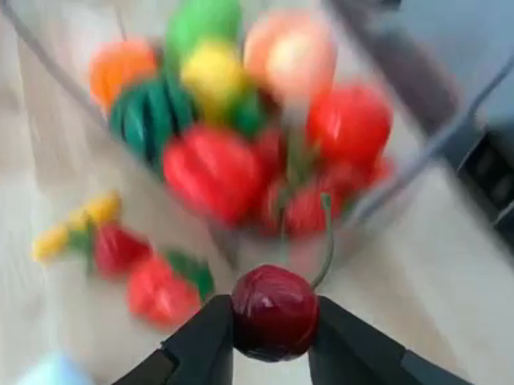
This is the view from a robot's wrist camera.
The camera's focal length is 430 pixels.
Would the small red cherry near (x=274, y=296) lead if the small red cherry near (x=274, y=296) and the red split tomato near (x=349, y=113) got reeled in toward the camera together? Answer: yes
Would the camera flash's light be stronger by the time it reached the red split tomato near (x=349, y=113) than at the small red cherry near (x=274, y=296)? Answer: no
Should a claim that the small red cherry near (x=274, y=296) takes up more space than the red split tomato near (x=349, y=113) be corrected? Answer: yes
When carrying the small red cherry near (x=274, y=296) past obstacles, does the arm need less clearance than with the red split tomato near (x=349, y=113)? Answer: yes
